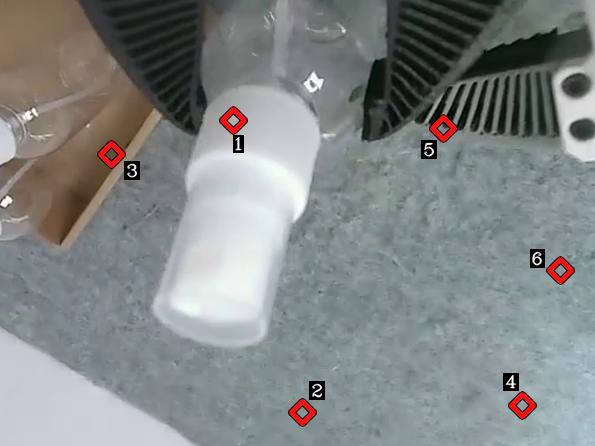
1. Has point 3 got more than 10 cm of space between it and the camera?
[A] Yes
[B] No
[A]
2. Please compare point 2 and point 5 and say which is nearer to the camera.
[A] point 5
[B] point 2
[A]
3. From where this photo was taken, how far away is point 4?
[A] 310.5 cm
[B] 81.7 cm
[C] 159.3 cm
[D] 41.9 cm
[D]
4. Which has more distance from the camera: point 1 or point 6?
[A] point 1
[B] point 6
[B]
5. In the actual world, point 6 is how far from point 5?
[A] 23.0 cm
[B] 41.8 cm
[A]
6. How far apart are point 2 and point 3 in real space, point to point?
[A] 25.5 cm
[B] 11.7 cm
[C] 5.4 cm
[A]
